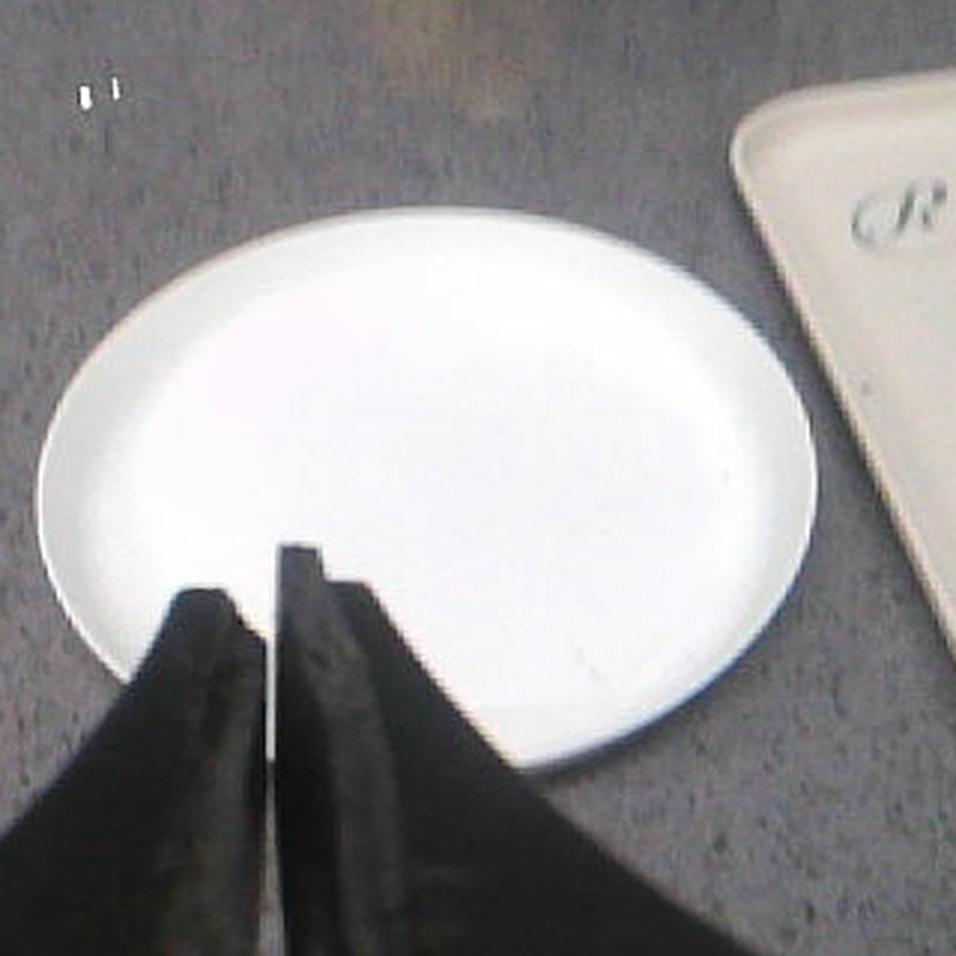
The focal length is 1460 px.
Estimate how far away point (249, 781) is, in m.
0.103
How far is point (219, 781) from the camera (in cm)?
9.1
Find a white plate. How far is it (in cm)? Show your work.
Position in the image: (521, 431)
Edge pixels: (70, 386), (801, 551)
Size in the image = √((801 - 70)² + (551 - 386)²) = 749 px
True size ≈ 18.3 cm
Depth = focal length × true size / size in the image = 1460 × 18.3 / 749 = 35.7 cm
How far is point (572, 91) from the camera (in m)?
0.490
